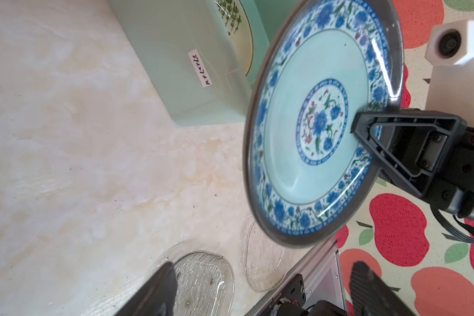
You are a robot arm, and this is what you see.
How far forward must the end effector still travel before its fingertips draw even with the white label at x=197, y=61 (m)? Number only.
0.202
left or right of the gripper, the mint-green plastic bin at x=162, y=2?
left
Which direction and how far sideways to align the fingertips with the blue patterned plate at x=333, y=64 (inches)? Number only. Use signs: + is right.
1.7
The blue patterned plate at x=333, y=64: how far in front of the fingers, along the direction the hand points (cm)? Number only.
8.5
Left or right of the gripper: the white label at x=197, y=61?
left
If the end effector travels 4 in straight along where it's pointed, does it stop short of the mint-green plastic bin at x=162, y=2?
Yes
